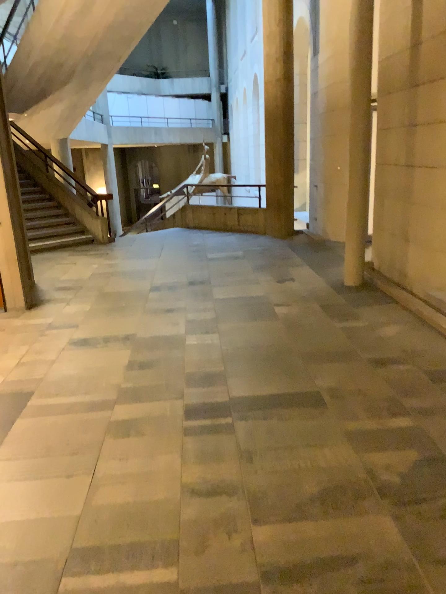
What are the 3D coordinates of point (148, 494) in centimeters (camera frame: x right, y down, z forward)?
(-35, 98, 237)

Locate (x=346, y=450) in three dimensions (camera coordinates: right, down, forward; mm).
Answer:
(662, 853, 2635)

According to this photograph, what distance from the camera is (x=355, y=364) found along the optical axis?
3695 millimetres

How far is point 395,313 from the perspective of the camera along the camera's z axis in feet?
15.9

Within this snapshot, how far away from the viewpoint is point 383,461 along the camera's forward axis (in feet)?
8.27

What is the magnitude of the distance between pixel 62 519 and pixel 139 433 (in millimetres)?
725

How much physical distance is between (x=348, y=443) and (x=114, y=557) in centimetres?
135

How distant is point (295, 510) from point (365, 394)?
1.22 meters

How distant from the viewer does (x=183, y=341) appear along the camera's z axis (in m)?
4.34

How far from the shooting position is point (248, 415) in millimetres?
3039

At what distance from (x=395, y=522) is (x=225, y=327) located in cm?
268

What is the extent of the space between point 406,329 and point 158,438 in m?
2.58

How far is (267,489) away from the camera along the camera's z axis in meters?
2.36

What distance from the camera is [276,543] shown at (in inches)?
79.6

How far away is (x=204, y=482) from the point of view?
243 centimetres

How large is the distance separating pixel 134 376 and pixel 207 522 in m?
1.67

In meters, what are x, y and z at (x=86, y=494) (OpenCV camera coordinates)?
(-0.66, 0.99, 2.39)

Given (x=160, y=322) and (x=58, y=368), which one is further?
(x=160, y=322)

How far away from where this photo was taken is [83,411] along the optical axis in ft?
10.5
